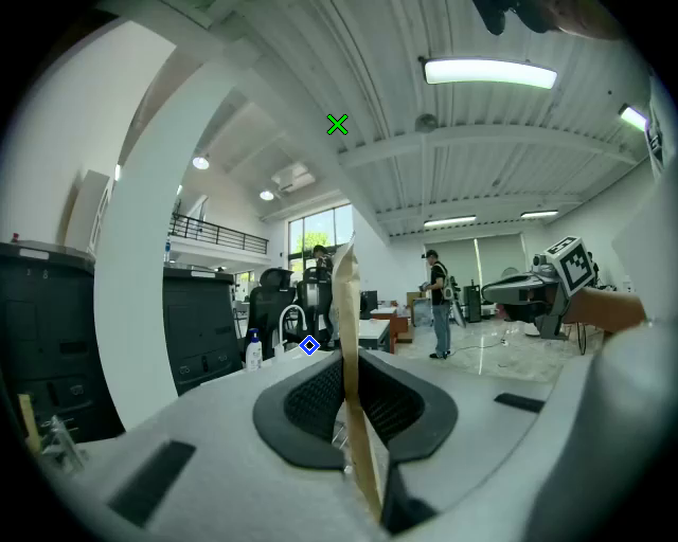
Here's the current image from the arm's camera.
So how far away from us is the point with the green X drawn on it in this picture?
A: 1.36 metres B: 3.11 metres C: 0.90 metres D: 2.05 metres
A
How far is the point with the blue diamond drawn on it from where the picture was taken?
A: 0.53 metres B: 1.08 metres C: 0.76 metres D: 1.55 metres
D
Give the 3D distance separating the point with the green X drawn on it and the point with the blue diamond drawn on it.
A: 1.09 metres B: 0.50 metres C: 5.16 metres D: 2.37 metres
D
